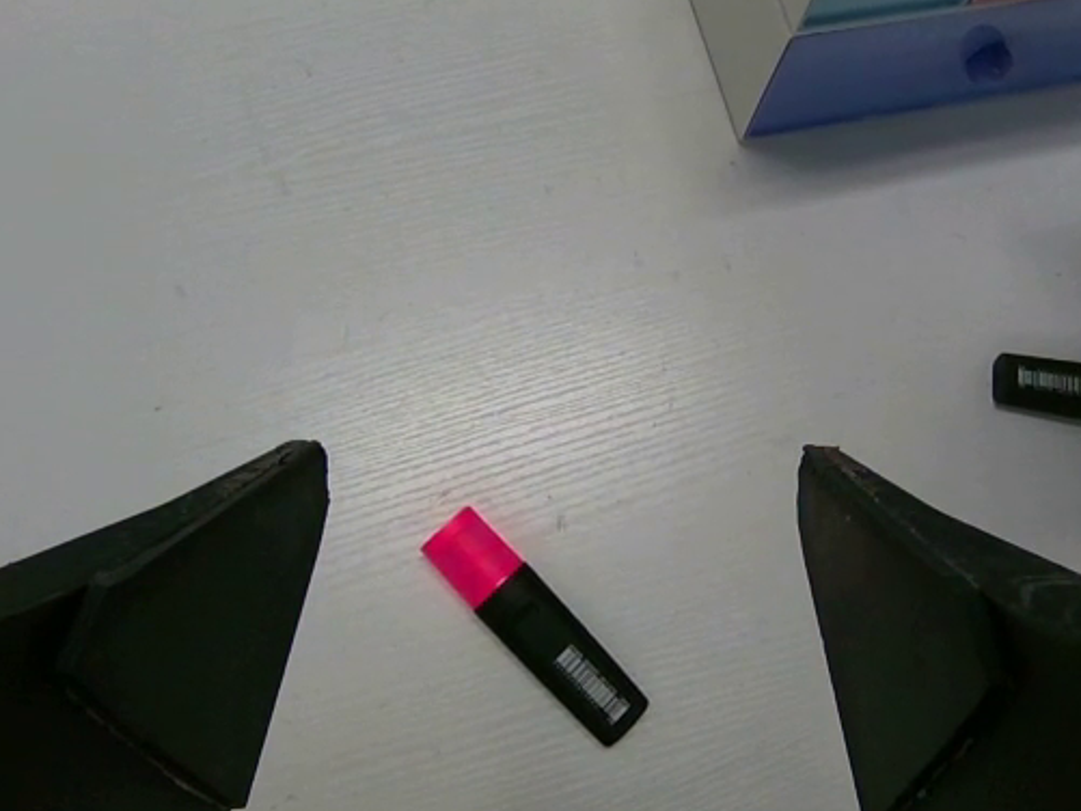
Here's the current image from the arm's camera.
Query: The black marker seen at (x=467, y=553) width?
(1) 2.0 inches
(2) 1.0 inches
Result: 2
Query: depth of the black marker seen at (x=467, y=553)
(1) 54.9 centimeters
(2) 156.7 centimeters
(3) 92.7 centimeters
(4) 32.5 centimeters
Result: 4
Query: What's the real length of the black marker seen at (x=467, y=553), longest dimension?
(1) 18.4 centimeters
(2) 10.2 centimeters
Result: 2
